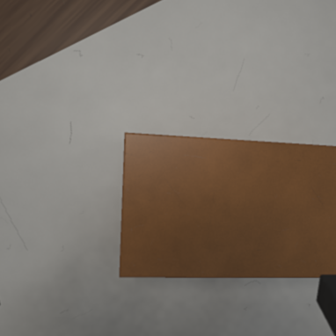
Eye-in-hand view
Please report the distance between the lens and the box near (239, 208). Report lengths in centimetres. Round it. about 17 cm
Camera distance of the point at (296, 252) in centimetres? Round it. about 17 cm
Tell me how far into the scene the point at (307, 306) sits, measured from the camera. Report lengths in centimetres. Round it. about 23 cm
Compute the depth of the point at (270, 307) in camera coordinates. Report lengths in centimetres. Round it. about 23 cm
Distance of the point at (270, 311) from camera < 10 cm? no
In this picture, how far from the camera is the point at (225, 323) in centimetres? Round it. about 23 cm
